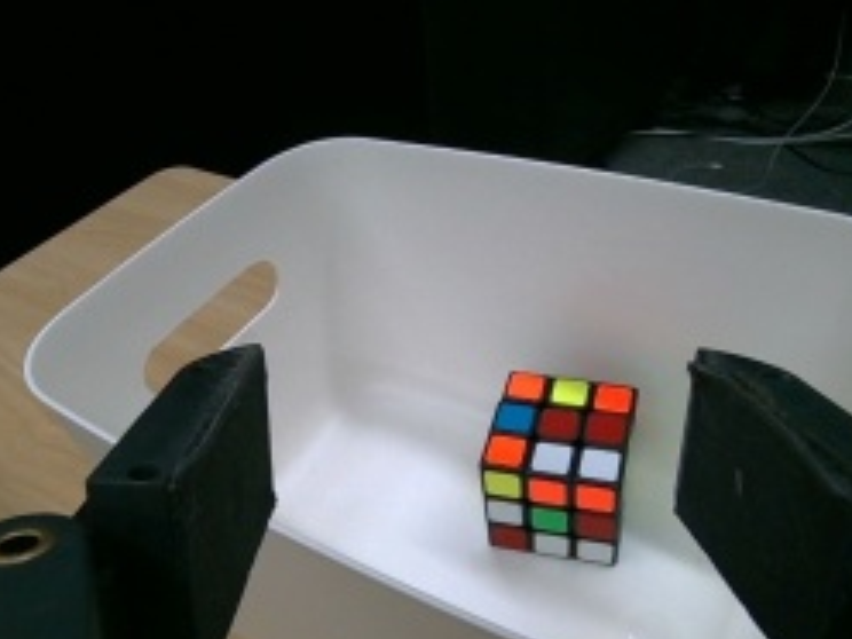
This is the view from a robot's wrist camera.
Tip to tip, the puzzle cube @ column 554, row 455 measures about 3.1in.
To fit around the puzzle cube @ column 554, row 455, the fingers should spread 2.2in.
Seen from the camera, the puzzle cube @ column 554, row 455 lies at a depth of 11.7in.
